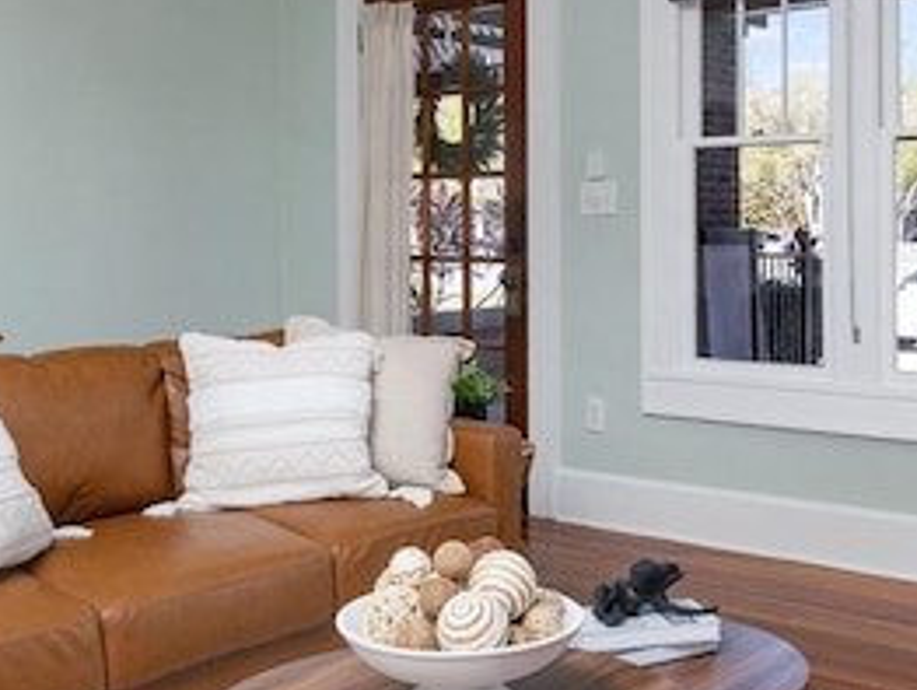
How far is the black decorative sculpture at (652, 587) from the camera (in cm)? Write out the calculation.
Opposite edges: (595, 619), (714, 607)
Real span ≈ 22.1 cm
Span in pixels = √((714 − 595)² + (619 − 607)²) = 120 px
Focal length ≈ 1290 px
Depth = focal length × real span / span in pixels = 1290 × 22.1 / 120 = 237.6 cm
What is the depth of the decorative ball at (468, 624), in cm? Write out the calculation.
Opposite edges: (435, 620), (511, 620)
Real span ≈ 10.3 cm
Span in pixels = 511 − 435 = 76 px
Depth = focal length × real span / span in pixels = 1290 × 10.3 / 76 = 174.8 cm
